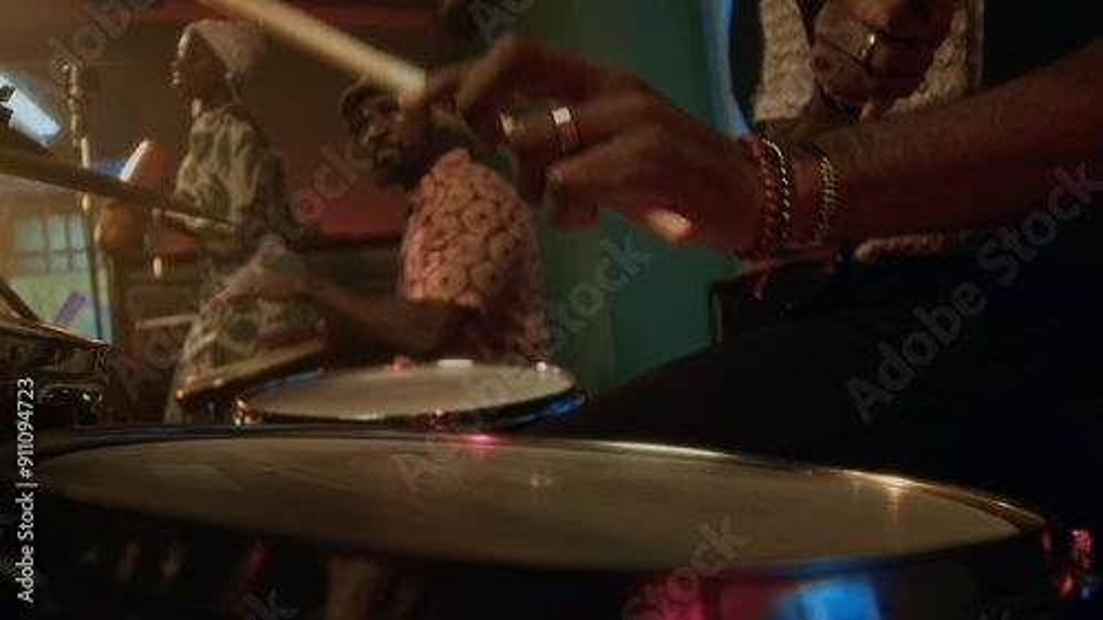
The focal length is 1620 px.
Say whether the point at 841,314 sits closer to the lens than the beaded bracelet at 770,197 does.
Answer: Nope
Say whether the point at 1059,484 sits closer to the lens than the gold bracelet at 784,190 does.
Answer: Nope
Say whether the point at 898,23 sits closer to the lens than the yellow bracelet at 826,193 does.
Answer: Nope
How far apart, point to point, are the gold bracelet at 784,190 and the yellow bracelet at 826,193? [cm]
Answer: From the gold bracelet at 784,190 to the yellow bracelet at 826,193 it is 3.3 centimetres.
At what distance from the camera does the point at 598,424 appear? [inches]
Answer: The range from the camera to the point at 598,424 is 47.7 inches.
